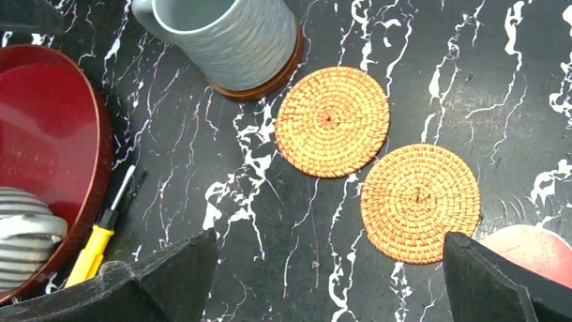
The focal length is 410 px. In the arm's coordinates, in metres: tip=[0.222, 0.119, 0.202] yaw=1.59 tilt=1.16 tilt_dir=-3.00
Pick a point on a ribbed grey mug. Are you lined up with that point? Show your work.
Ribbed grey mug: pixel (6, 229)
Where the gripper would land if it went straight down: (400, 275)
Error right in the image ~ -0.323 m
Error up in the image ~ 0.041 m
Image right, in the arm's axes = (cos(yaw), sin(yaw)) = (cos(1.59), sin(1.59)) = (-0.019, 1.000)
Image up, in the arm's axes = (-sin(yaw), cos(yaw)) = (-1.000, -0.019)
Move = error right * image right + error up * image up = -0.323 * (-0.019, 1.000) + 0.041 * (-1.000, -0.019) = (-0.035, -0.324) m
Goal = tip + move = (0.222, 0.119) + (-0.035, -0.324) = (0.187, -0.205) m
Length of the move = sqrt((-0.035)**2 + (-0.324)**2) = 0.326 m
Lined up (within 0.02 m)? 0.326 >= 0.02, so no
